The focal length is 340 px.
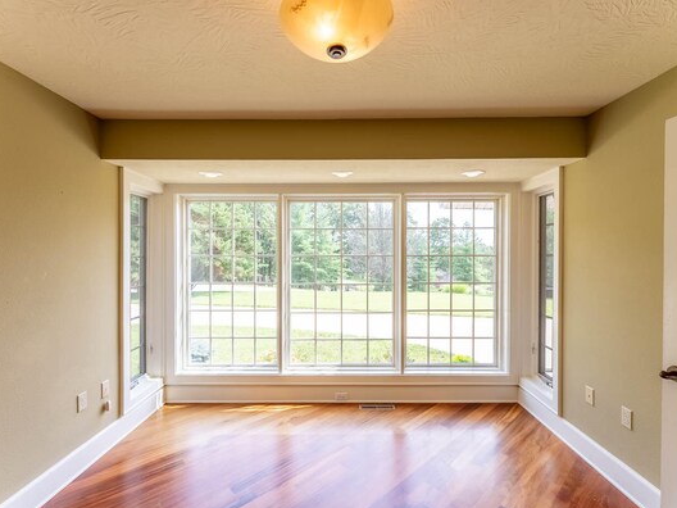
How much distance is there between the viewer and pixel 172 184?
9.71 feet

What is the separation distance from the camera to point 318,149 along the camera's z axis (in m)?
2.23

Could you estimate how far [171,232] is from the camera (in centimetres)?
297

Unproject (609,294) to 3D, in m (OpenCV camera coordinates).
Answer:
(1.60, 0.24, 1.99)

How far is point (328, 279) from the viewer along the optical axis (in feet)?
10.2

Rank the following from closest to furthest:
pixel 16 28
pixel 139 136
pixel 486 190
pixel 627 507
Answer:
pixel 16 28 < pixel 627 507 < pixel 139 136 < pixel 486 190

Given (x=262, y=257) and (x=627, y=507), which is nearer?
(x=627, y=507)

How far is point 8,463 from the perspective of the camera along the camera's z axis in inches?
64.3

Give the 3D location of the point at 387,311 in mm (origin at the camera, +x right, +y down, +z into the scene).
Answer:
(451, 521, 3087)

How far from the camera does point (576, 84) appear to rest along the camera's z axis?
5.72 feet

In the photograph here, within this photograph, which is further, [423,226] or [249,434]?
[423,226]

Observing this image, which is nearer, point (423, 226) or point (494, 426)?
point (494, 426)

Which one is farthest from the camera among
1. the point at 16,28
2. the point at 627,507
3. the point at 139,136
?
the point at 139,136

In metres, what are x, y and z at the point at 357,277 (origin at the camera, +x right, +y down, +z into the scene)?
(0.17, 0.22, 3.11)

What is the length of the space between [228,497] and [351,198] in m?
2.30

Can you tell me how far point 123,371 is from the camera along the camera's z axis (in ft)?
7.99

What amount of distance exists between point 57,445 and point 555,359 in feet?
10.5

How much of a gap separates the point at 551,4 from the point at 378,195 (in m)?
1.91

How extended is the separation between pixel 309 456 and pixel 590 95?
8.91 ft

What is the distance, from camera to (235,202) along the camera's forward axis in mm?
3099

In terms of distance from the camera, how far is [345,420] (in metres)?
2.64

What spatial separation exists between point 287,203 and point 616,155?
236 cm

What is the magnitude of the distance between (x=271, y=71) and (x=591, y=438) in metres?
2.84
